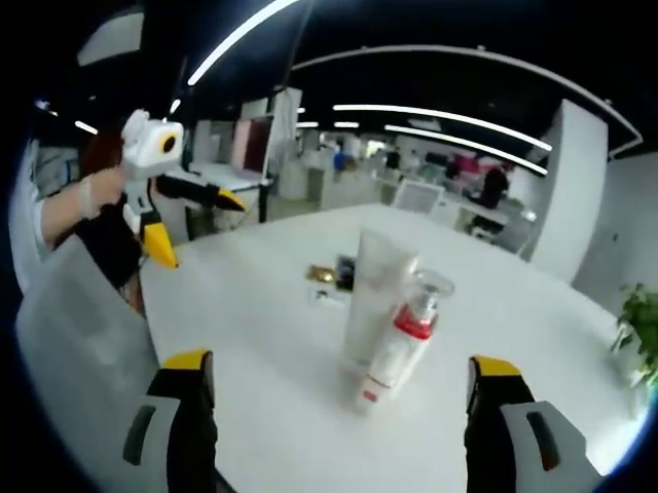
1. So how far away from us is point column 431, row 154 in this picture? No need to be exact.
approx. 3.48 m
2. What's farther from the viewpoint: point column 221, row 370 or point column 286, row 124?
point column 286, row 124
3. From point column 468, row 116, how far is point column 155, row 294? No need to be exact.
approx. 4.55 m
